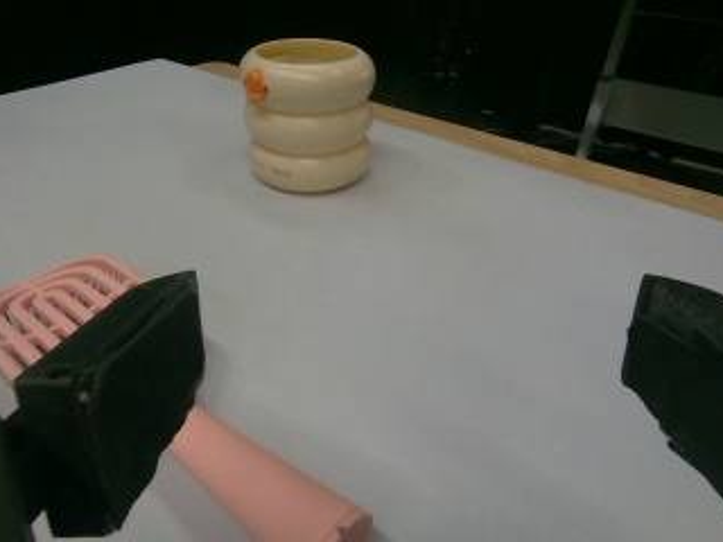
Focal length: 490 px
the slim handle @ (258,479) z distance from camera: 17.2 cm
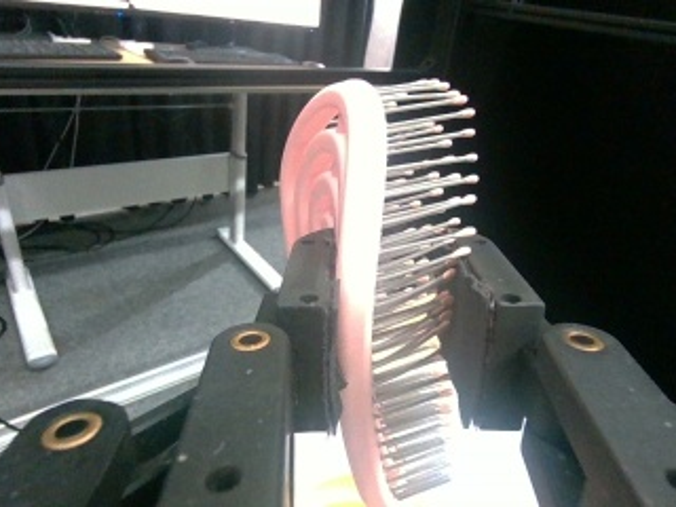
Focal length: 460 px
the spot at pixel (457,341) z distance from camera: 9.3 cm
